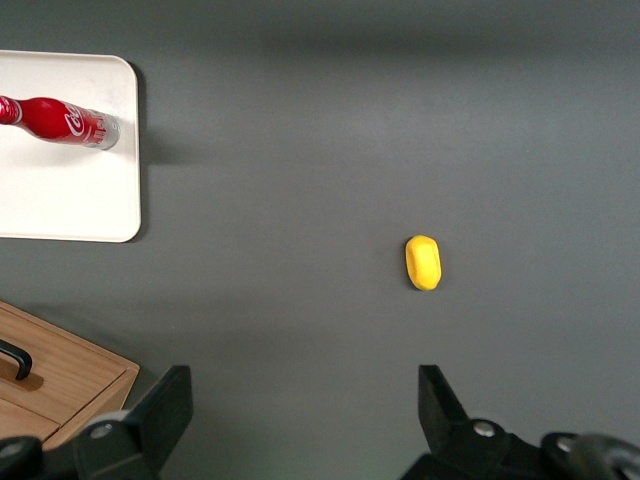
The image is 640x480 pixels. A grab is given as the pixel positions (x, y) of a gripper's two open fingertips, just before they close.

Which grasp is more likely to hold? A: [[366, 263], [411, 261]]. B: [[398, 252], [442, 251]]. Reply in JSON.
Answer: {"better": "B", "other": "finger_hits_object"}

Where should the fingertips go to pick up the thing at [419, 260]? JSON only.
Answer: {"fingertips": [[400, 263], [442, 258]]}

